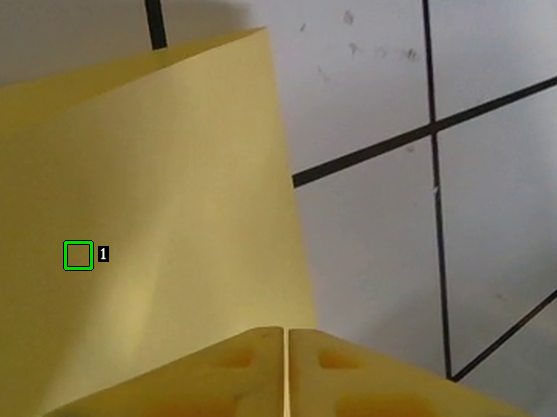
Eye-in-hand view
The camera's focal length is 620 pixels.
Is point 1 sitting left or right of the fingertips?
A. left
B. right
A
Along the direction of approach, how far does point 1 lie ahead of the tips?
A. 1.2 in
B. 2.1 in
A
